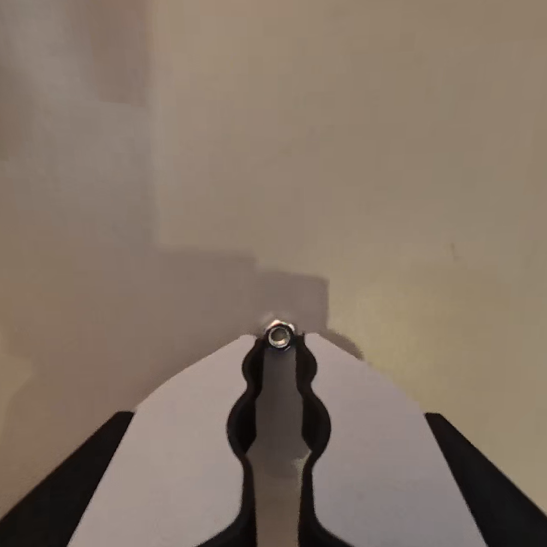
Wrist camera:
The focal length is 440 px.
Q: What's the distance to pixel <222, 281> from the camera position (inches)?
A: I'd estimate 5.6 in.
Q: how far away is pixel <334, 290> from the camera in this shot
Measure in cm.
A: Close to 14.3 cm.
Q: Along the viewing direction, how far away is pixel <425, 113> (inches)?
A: That's 5.4 in.
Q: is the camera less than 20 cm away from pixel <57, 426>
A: Yes
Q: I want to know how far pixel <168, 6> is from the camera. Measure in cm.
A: I'd estimate 13.2 cm.
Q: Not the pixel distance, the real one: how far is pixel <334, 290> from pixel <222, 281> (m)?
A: They're about 0.036 m apart.
